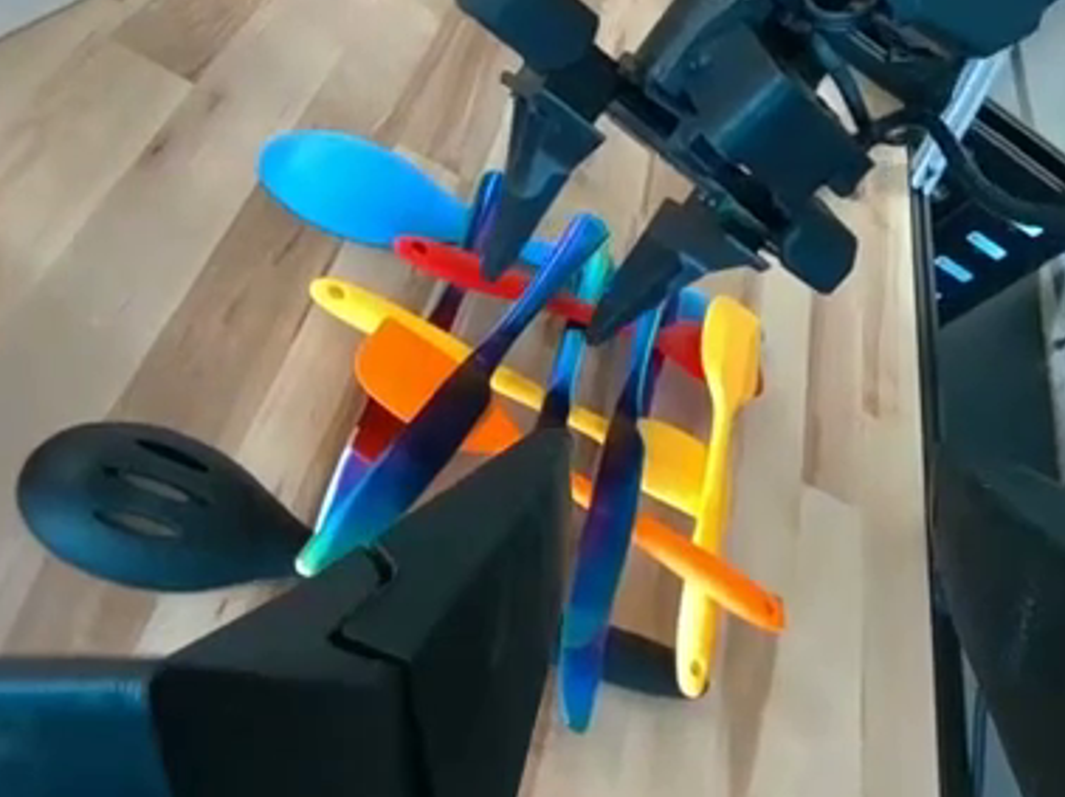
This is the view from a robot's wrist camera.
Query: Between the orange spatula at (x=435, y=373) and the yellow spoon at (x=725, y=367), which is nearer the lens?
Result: orange spatula
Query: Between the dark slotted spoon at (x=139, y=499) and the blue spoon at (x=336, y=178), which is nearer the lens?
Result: dark slotted spoon
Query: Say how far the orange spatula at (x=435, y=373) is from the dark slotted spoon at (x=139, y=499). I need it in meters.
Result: 0.112
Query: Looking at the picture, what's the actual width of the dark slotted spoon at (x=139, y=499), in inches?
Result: 2.0
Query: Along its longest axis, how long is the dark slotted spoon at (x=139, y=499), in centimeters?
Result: 9.2
